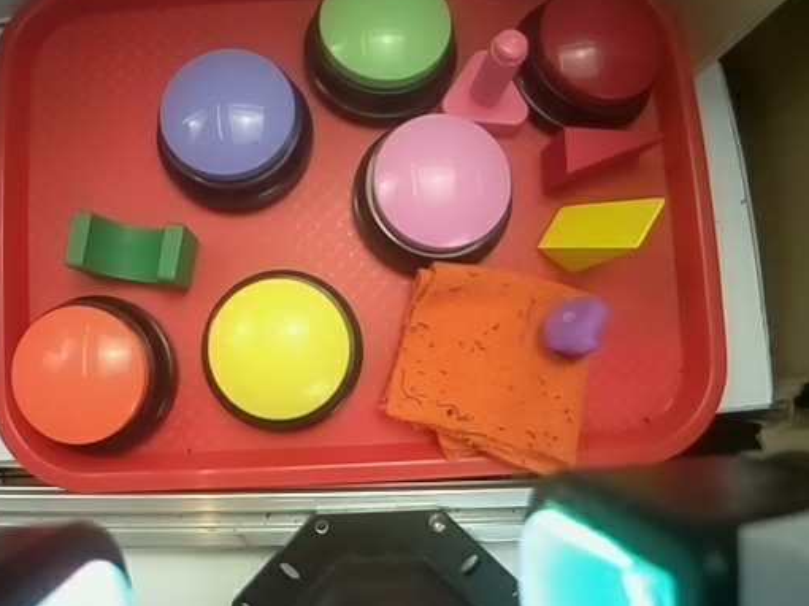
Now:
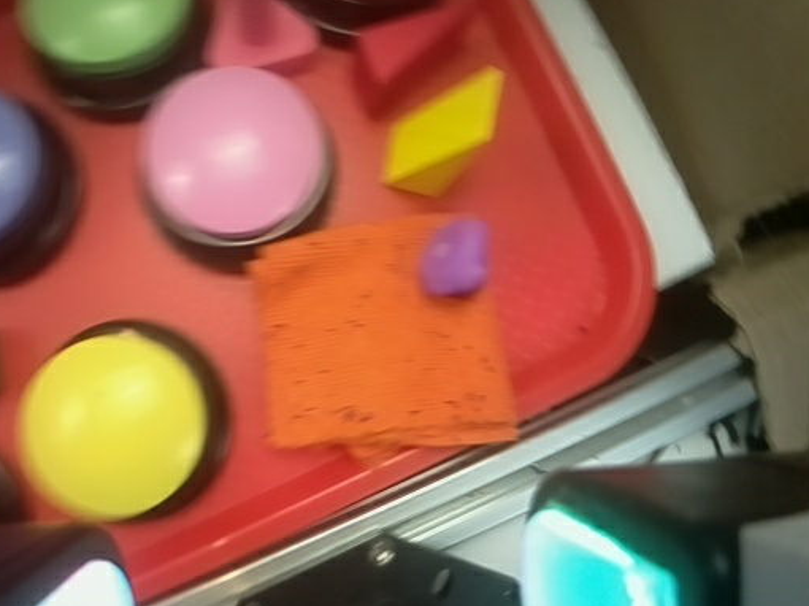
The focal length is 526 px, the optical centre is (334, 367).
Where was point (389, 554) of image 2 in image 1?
[441, 525]
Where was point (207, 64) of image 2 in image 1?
[440, 107]
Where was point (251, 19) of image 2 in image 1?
[485, 85]
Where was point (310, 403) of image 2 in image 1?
[422, 391]
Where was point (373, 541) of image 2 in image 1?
[432, 512]
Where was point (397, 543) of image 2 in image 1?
[449, 520]
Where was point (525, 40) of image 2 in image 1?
[688, 179]
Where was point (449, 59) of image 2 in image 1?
[622, 171]
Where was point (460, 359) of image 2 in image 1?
[548, 403]
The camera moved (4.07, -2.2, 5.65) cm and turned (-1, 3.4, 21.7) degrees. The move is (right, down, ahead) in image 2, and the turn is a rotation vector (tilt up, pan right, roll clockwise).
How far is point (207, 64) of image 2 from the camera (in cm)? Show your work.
Match in image 1: (440, 107)
Lens distortion: too large to triangulate
Estimated depth: about 23.3 cm
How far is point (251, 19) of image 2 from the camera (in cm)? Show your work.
Match in image 1: (485, 85)
Lens distortion: too large to triangulate
Estimated depth: about 21.6 cm
